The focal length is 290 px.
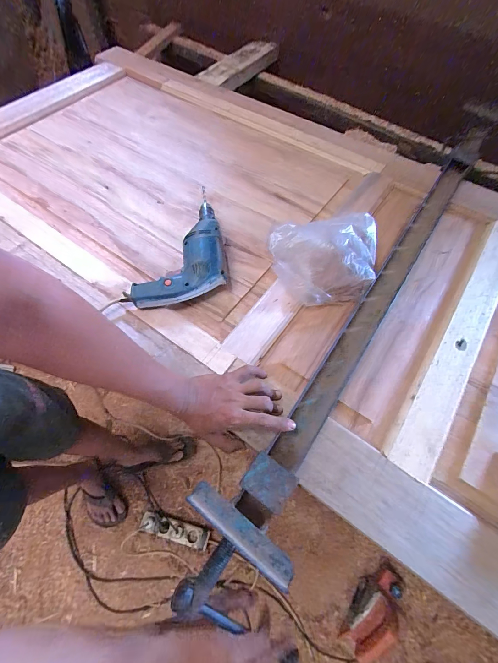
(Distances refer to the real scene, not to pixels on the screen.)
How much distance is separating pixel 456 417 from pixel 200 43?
1.872 m

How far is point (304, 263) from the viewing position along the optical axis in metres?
0.518

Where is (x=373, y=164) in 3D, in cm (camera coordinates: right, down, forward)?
(33.7, -45.5, 78.0)

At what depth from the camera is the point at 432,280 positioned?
59.3 cm

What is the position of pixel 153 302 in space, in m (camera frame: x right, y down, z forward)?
(-0.169, -0.052, 0.509)

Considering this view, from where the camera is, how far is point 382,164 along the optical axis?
77.6 cm

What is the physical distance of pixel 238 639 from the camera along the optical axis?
1.187 ft

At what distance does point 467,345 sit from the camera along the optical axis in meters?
0.516

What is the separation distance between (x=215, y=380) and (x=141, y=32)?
232.2cm

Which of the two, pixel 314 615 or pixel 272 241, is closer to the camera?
pixel 272 241

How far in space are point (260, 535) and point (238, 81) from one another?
1.594 m

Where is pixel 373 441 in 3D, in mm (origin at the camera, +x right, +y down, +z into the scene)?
(190, 167, 437)

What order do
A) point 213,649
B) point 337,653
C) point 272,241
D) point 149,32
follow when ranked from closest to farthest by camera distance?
point 213,649, point 272,241, point 337,653, point 149,32

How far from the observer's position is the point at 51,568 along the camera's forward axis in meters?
1.028

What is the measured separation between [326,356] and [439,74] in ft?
3.322

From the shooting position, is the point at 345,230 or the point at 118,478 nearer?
the point at 345,230

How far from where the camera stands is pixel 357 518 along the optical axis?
1.268 feet

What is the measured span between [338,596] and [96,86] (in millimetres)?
2001

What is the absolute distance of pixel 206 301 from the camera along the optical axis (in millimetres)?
551

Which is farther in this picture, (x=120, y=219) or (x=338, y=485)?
(x=120, y=219)

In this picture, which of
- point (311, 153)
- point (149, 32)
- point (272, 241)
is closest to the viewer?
point (272, 241)

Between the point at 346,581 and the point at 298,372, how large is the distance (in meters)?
1.040

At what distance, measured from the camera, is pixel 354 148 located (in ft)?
2.669
